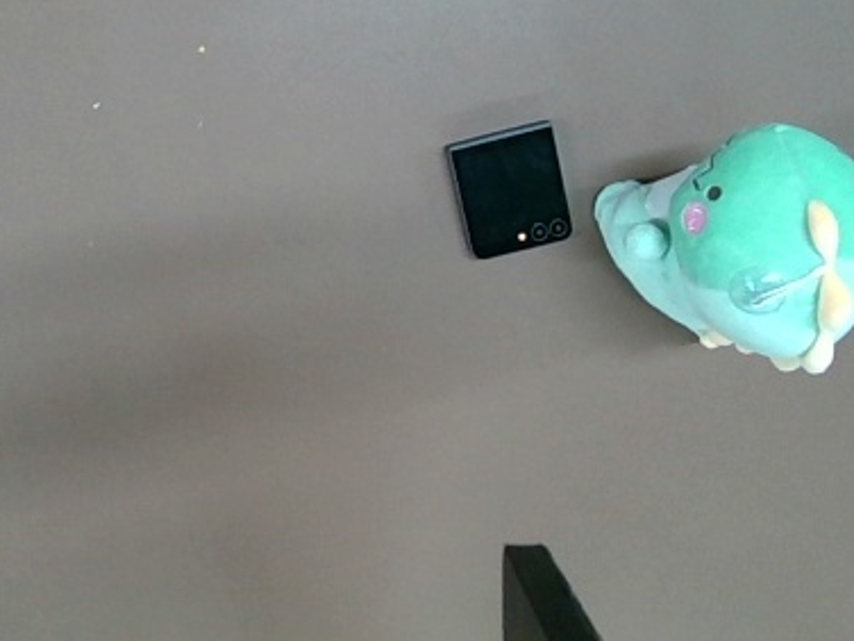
(1) Suppose two grippers wait at opposite side edges of the image. Which one, left or right, has the shorter reach to the plush dinosaur?
Solution: Right.
(2) In a horizontally flipped copy of this photo, which side would the plush dinosaur be on compared with the black phone, left or right?
Solution: Left.
